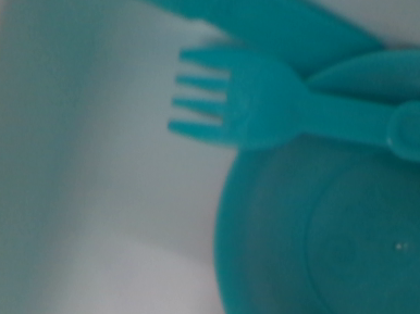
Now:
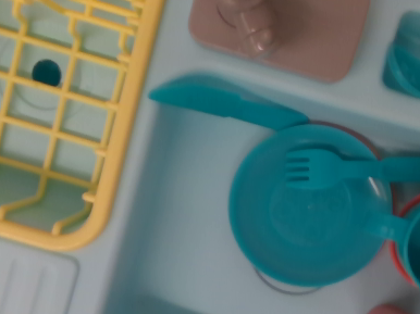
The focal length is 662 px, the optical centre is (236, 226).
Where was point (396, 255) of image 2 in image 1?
out of view
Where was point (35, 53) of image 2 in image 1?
out of view
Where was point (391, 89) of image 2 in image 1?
out of view
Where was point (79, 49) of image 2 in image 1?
out of view
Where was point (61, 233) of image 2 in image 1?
out of view
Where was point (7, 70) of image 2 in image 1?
out of view
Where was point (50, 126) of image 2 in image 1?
out of view
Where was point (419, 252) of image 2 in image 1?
out of view
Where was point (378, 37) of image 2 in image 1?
out of view
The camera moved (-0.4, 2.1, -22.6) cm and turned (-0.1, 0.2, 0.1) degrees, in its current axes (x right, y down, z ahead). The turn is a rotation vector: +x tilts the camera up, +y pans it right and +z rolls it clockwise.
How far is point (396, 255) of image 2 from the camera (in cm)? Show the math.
Match in image 1: out of view, so can't triangulate
Estimated depth: about 37.3 cm
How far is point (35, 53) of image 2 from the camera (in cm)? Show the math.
Match in image 1: out of view, so can't triangulate
Estimated depth: about 40.6 cm
